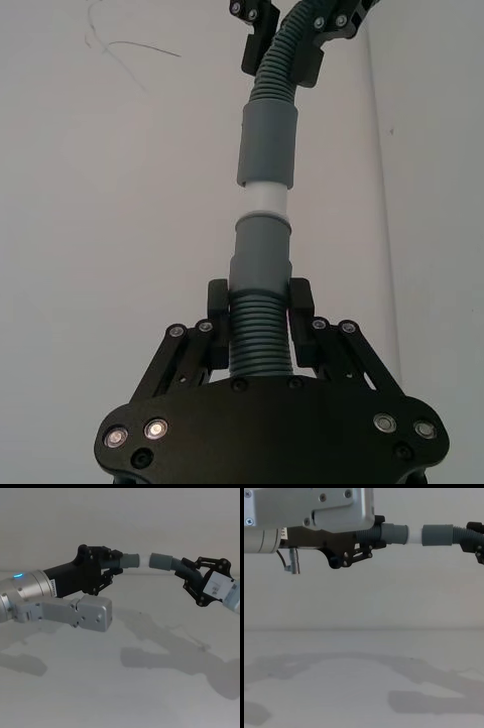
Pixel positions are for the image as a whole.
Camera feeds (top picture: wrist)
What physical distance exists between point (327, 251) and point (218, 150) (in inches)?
7.42

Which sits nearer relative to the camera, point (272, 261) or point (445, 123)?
point (272, 261)

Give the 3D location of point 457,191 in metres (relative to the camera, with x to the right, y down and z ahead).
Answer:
(0.187, -0.043, 0.340)

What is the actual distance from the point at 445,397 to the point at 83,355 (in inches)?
13.39

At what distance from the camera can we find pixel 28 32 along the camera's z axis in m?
0.507

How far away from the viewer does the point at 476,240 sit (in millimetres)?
305

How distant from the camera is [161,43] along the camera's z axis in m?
0.536

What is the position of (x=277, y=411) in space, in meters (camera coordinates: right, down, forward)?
(0.010, 0.045, 0.106)

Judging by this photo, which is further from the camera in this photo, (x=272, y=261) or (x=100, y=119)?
(x=100, y=119)

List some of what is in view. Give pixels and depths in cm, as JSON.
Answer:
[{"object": "white stub", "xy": [260, 197], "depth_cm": 17.4}]

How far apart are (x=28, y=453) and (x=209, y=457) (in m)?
0.373

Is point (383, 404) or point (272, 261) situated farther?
point (272, 261)

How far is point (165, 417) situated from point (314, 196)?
43.5 cm

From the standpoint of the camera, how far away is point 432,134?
1.299 ft

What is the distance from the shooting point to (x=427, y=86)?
0.424m

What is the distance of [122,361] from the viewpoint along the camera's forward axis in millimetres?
418

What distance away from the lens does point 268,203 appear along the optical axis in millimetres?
173

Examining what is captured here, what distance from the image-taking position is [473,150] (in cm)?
33.2
